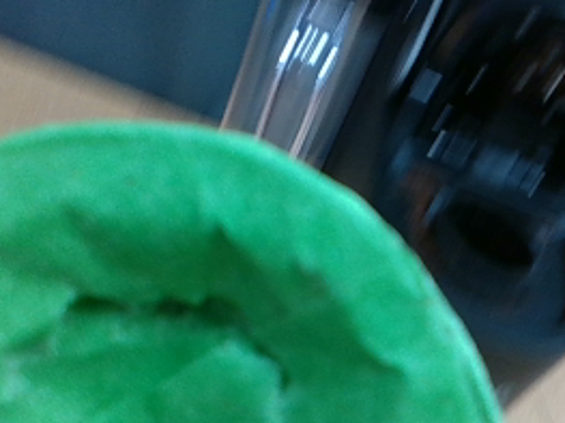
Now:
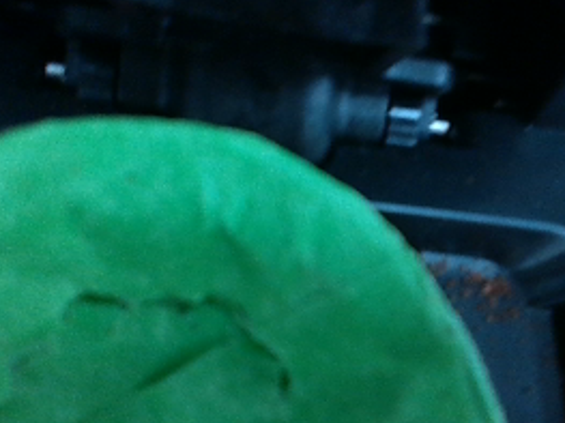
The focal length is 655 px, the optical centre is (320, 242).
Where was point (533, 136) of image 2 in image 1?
[561, 193]
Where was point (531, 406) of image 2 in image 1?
[558, 259]
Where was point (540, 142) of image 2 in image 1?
[563, 195]
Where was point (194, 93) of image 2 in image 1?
[478, 159]
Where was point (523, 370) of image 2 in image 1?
[556, 251]
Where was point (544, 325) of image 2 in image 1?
[562, 243]
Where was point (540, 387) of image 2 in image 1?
[561, 256]
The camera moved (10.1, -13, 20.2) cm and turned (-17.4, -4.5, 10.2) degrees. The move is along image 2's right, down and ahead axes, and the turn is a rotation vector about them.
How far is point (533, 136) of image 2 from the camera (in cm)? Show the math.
Match in image 1: (561, 193)
Lens distortion: small
Corrected for the turn = (561, 193) rotated by (17.4, 4.5, -10.2) degrees = (612, -77)
Shift in y = -77 - 136 = -213 px
Pixels from centre = -77 - 242 = -319 px
Depth = (focal length · move down - pixels from centre · move ahead) / shift = (655 · (-13) - (-319) · 20.2) / (-213) = (-8515 - (-6443.8)) / (-213) = -2071.2 / (-213) = 9.7 cm
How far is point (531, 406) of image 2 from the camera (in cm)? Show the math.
Match in image 1: (558, 259)
Lens distortion: small
Corrected for the turn = (558, 259) rotated by (17.4, 4.5, -10.2) degrees = (613, 1)
Shift in y = 1 - 406 = -405 px
Pixels from centre = 1 - 242 = -241 px
Depth = (focal length · move down - pixels from centre · move ahead) / shift = (655 · (-13) - (-241) · 20.2) / (-405) = (-8515 - (-4868.2)) / (-405) = -3646.8 / (-405) = 9.0 cm
